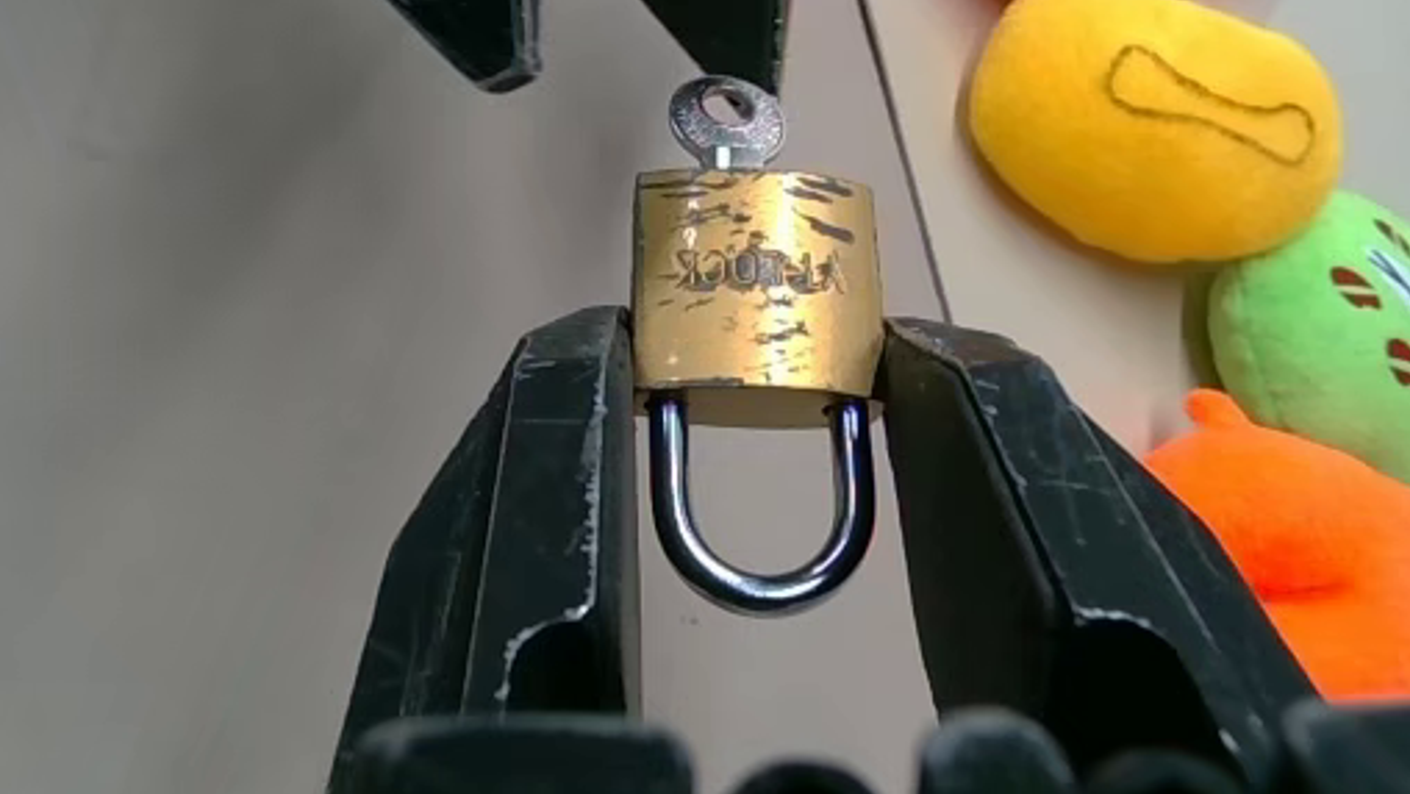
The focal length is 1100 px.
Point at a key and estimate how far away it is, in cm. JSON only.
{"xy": [728, 123], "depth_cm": 12.5}
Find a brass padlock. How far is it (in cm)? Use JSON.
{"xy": [756, 317], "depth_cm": 10.5}
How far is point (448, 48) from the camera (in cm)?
8.9
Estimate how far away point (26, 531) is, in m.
0.15
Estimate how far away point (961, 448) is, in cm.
7.9
